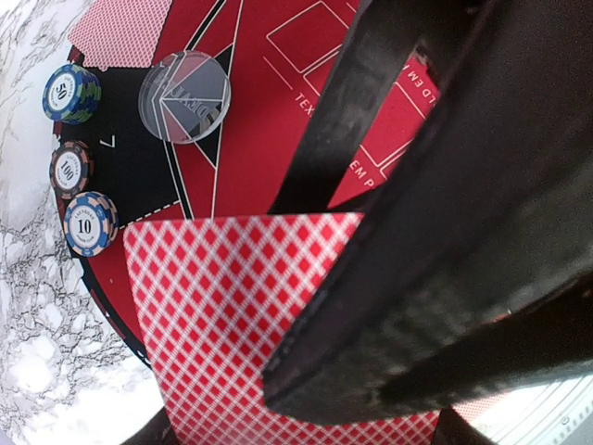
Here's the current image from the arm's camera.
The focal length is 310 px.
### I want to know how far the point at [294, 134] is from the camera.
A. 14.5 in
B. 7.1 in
B

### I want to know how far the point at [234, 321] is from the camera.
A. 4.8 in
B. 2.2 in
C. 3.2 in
B

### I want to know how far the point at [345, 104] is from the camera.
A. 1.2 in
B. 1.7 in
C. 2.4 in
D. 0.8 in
C

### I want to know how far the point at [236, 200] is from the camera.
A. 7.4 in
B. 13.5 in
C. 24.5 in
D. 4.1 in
A

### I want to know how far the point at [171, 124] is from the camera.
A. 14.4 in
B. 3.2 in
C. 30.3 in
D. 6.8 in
D

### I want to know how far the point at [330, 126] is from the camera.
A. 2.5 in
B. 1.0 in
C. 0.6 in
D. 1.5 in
A

